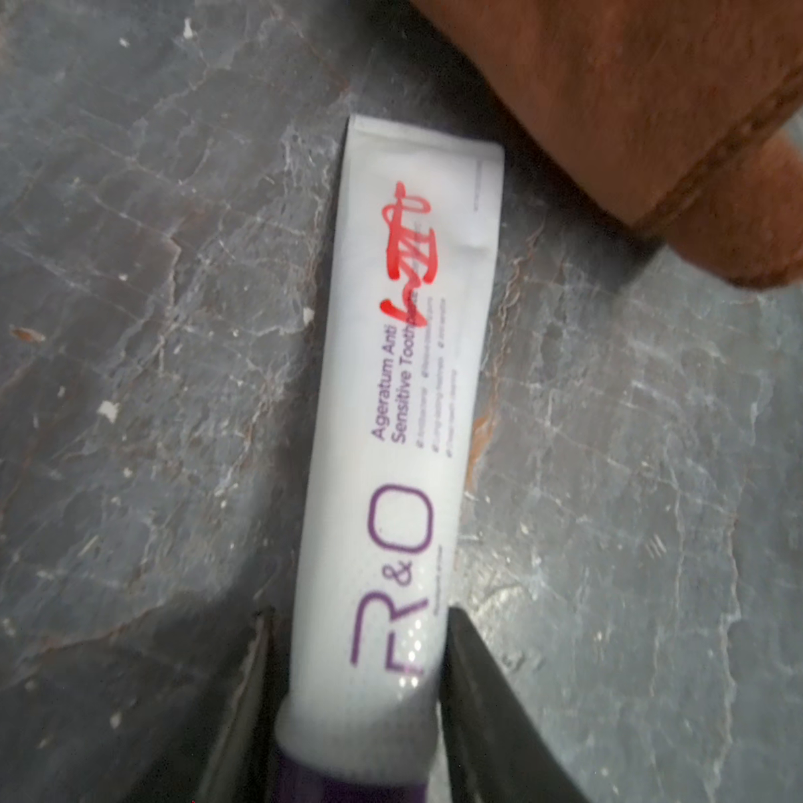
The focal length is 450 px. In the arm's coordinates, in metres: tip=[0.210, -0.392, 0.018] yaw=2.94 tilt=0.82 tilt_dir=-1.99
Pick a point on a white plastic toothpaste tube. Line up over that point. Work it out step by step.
White plastic toothpaste tube: pixel (418, 215)
Where the gripper would land: (348, 645)
Gap right in the image ~ 0.016 m
Gap up in the image ~ 0.096 m
Image right, in the arm's axes = (cos(yaw), sin(yaw)) = (cos(2.94), sin(2.94)) = (-0.980, 0.200)
Image up, in the arm's axes = (-sin(yaw), cos(yaw)) = (-0.200, -0.980)
Move = gap right * image right + gap up * image up = 0.016 * (-0.980, 0.200) + 0.096 * (-0.200, -0.980) = (-0.035, -0.091) m
New position = tip + move = (0.210, -0.392) + (-0.035, -0.091) = (0.175, -0.483) m
Distance to move = sqrt((-0.035)**2 + (-0.091)**2) = 0.097 m
Lined up before the move (within 0.02 m)? 0.097 >= 0.02, so no
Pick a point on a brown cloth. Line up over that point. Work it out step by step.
Brown cloth: pixel (654, 90)
Where the gripper would land: (348, 645)
Gap right in the image ~ 0.062 m
Gap up in the image ~ 0.111 m
Image right, in the arm's axes = (cos(yaw), sin(yaw)) = (cos(2.94), sin(2.94)) = (-0.980, 0.200)
Image up, in the arm's axes = (-sin(yaw), cos(yaw)) = (-0.200, -0.980)
Move = gap right * image right + gap up * image up = 0.062 * (-0.980, 0.200) + 0.111 * (-0.200, -0.980) = (-0.083, -0.096) m
New position = tip + move = (0.210, -0.392) + (-0.083, -0.096) = (0.127, -0.488) m
Distance to move = sqrt((-0.083)**2 + (-0.096)**2) = 0.127 m
Lined up before the move (within 0.02 m)? 0.127 >= 0.02, so no
